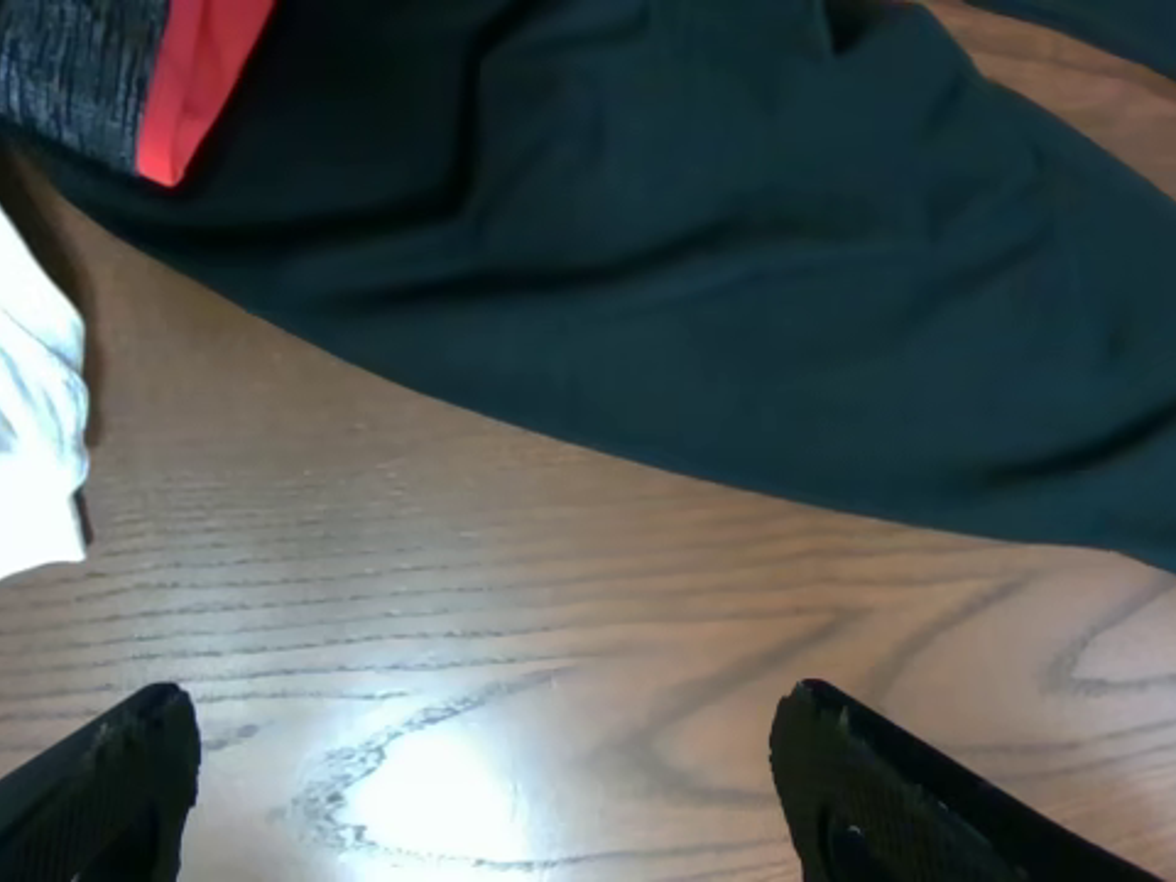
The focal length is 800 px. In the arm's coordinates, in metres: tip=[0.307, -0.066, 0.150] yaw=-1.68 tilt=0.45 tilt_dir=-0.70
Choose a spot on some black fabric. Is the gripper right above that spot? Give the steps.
Black fabric: at (692, 229)
Where the gripper would land: (350, 504)
Error right in the image ≈ 0.111 m
Error up in the image ≈ 0.090 m
Image right, in the arm's axes = (cos(yaw), sin(yaw)) = (cos(-1.68), sin(-1.68)) = (-0.109, -0.994)
Image up, in the arm's axes = (-sin(yaw), cos(yaw)) = (0.994, -0.109)
Move = error right × image right + error up × image up = 0.111 × (-0.109, -0.994) + 0.090 × (0.994, -0.109) = (0.077, -0.120) m
Target = tip + move = (0.307, -0.066) + (0.077, -0.120) = (0.384, -0.186) m
Length of the move = √(0.077² + (-0.120)²) = 0.143 m
Lined up (within 0.02 m)? 0.143 ≥ 0.02, so no
